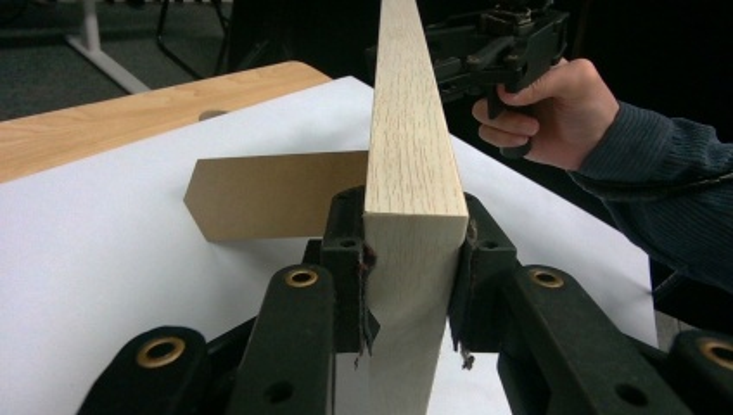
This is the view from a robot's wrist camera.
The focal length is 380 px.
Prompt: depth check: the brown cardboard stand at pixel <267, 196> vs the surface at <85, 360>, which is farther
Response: brown cardboard stand at pixel <267, 196>

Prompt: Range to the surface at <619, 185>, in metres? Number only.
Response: 0.302

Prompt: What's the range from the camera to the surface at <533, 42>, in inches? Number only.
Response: 9.3

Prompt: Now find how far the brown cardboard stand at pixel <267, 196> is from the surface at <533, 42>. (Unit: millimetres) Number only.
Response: 201

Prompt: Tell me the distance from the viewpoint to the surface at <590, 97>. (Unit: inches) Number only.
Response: 10.4

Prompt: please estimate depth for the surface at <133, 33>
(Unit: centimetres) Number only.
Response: 180.4

